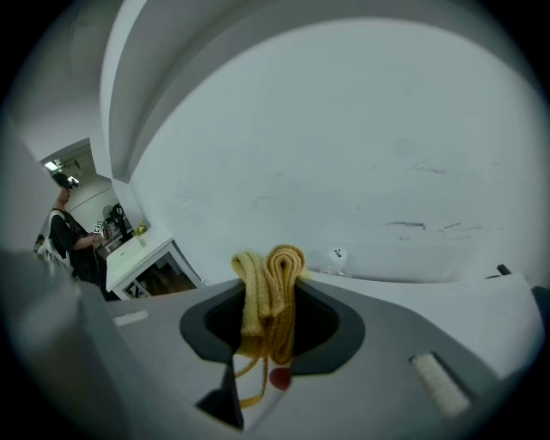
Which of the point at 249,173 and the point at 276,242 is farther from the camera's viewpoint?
the point at 276,242

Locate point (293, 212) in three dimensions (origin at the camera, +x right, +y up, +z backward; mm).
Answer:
(38, 9, -264)

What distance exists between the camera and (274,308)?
7.9 cm

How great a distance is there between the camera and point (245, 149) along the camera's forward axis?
24.4 cm

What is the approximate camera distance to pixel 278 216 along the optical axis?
28.8 cm

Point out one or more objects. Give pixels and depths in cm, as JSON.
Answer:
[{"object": "yellow cloth", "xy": [270, 292], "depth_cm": 8.7}]

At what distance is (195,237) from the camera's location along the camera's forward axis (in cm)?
57.5

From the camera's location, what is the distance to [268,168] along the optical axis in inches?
9.57

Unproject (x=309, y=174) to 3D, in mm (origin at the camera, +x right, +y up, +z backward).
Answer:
(60, 74, -214)

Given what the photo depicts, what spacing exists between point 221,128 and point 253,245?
0.316m

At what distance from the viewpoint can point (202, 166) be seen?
32.3 centimetres

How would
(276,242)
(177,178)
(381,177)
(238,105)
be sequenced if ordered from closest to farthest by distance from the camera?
(381,177) < (238,105) < (276,242) < (177,178)

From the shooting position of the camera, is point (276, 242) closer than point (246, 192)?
No

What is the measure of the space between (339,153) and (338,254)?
162 millimetres

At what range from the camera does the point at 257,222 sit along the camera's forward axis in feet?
1.062

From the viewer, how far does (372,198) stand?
0.602 feet

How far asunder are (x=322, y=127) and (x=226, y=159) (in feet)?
0.704

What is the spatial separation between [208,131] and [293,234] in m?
0.322
